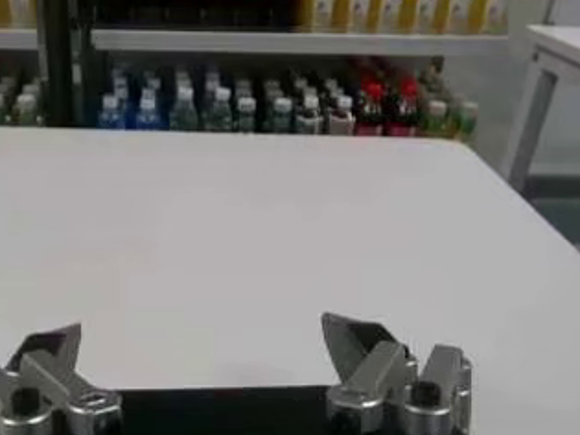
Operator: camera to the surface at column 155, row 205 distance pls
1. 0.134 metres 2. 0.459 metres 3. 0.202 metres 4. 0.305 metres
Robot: 2.
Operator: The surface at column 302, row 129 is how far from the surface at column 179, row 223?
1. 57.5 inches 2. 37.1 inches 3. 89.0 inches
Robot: 2.
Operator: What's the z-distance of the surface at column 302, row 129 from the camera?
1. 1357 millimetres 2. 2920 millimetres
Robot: 1.
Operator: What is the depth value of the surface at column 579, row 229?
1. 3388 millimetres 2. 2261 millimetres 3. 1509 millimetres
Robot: 2.
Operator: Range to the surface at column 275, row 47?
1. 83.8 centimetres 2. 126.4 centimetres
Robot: 2.
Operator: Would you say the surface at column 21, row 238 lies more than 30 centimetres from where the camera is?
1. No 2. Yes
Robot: 2.
